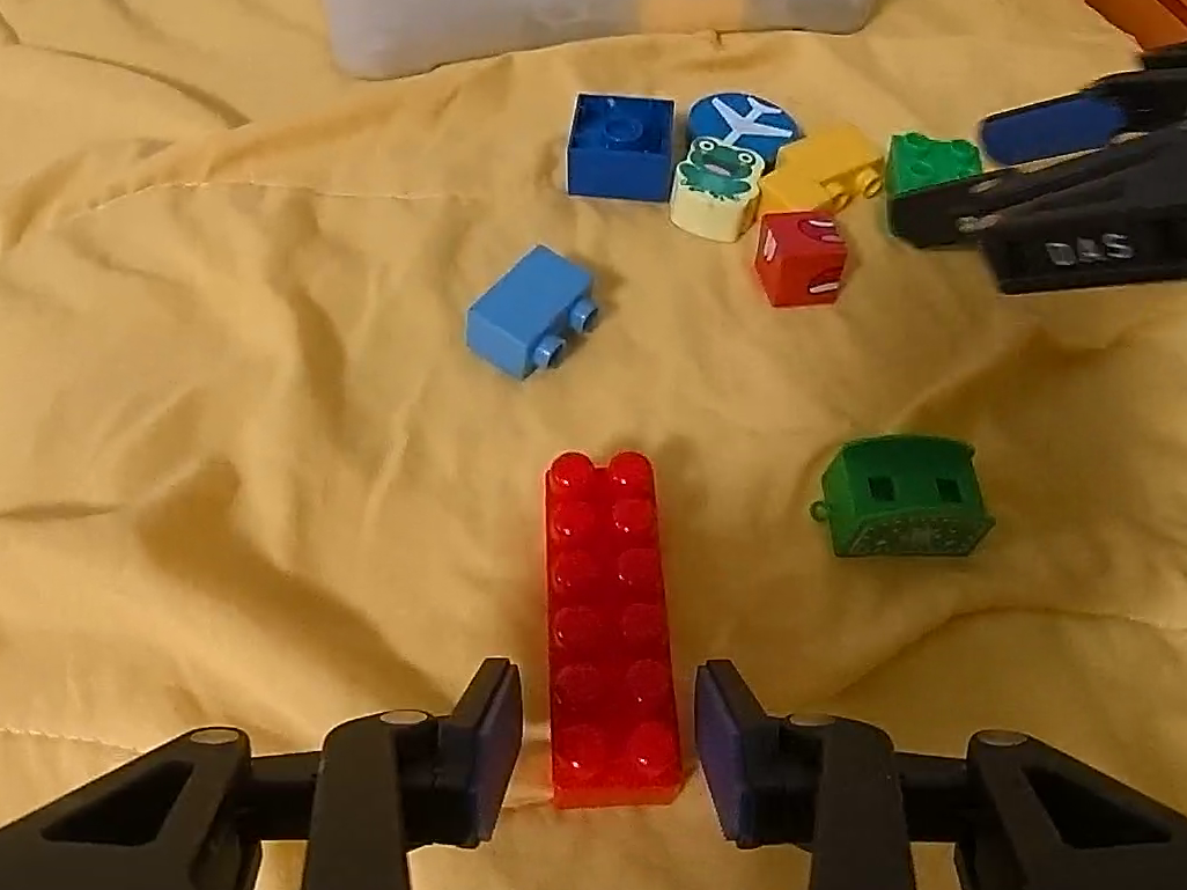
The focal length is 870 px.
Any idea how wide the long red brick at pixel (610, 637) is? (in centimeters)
2.2 cm.

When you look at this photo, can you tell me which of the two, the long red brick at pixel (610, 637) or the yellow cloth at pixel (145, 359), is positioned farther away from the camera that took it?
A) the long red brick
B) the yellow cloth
B) the yellow cloth

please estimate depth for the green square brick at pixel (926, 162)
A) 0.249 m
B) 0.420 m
A) 0.249 m

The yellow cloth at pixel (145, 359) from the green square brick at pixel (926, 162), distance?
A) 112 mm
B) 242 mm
B) 242 mm

